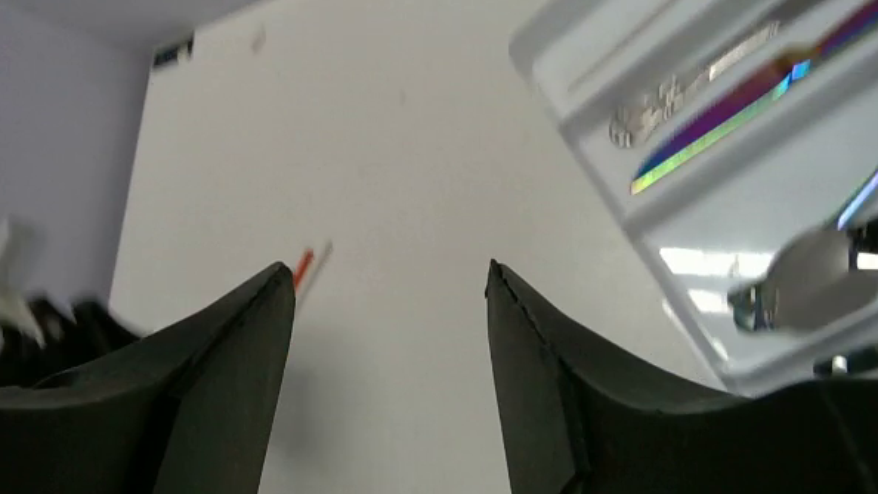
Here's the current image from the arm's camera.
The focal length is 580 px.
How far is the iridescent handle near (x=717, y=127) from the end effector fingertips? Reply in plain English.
27.3 cm in a straight line.

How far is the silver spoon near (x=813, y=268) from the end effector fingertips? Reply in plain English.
23.9 cm in a straight line.

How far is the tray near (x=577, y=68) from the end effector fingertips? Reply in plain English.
31.3 cm in a straight line.

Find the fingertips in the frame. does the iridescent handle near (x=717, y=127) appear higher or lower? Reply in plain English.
In the frame, the iridescent handle near (x=717, y=127) appears higher than the fingertips.

